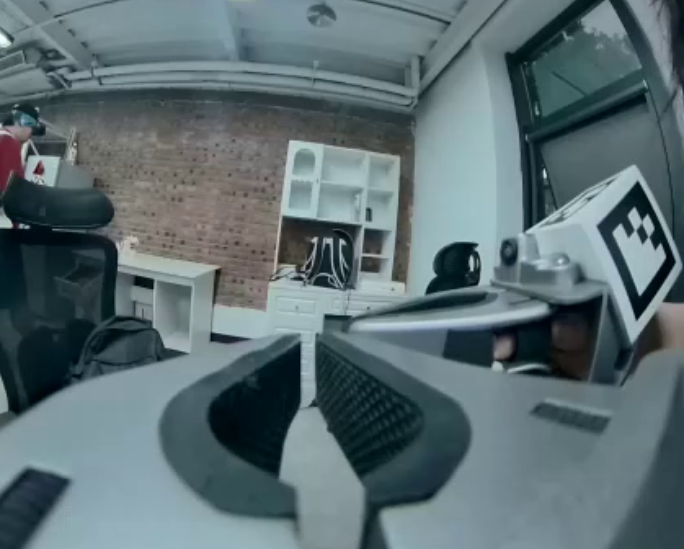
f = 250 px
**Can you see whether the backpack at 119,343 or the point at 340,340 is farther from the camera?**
backpack at 119,343

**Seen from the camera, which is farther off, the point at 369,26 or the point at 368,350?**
point at 369,26

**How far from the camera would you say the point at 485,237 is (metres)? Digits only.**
1.45

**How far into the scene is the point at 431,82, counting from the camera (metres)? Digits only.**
1.84

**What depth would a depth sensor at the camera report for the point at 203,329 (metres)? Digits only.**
1.88

